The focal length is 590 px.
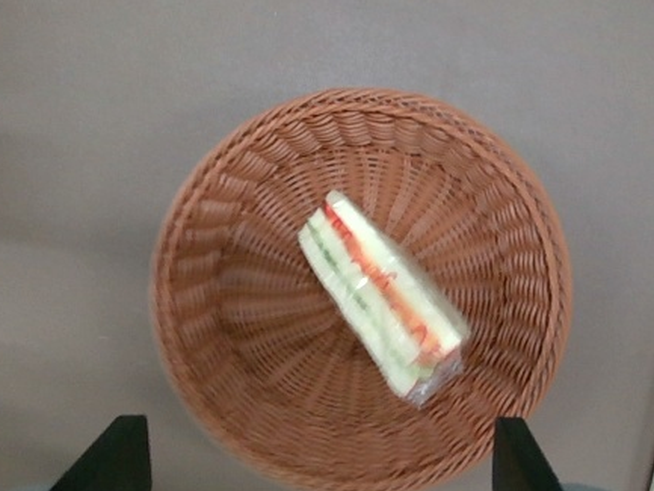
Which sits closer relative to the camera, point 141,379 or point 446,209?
point 446,209

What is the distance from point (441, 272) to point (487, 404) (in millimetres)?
104

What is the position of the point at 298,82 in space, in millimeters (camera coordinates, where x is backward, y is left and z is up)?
(-445, 21, 124)

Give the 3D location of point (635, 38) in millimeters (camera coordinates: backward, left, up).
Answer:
(-425, -234, 157)

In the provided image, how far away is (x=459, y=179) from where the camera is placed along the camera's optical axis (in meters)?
0.431

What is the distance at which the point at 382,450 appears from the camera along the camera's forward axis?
44.9 centimetres

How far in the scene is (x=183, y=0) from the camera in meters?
0.440

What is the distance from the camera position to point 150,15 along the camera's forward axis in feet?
1.454

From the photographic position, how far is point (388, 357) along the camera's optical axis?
0.346 metres

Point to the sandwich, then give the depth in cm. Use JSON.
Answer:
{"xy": [379, 295], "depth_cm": 36.2}

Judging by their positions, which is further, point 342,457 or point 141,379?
point 141,379

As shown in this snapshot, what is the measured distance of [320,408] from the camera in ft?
1.521

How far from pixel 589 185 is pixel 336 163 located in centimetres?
19.9

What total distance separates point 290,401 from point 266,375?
2.8cm

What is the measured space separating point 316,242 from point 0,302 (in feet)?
0.875

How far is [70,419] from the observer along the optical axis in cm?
49.6

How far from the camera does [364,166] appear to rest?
43.6 centimetres
